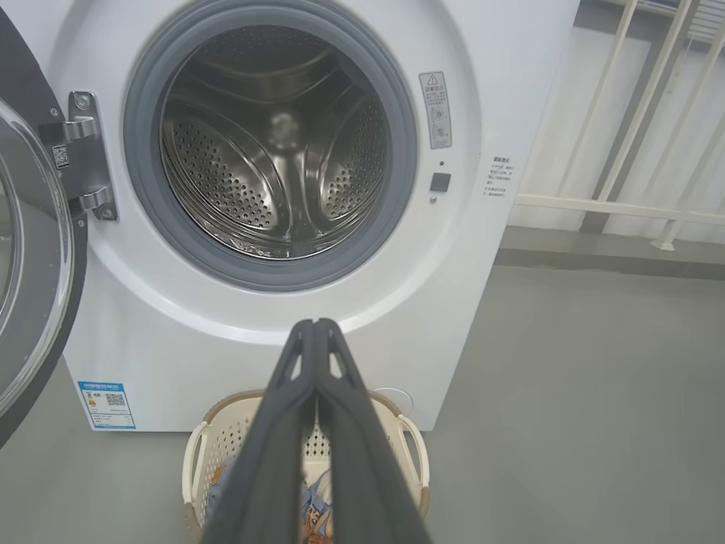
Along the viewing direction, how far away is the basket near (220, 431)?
50.7 centimeters.

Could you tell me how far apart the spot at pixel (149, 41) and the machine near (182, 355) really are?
38.0 centimeters.

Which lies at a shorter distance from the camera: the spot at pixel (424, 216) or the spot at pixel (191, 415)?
The spot at pixel (424, 216).

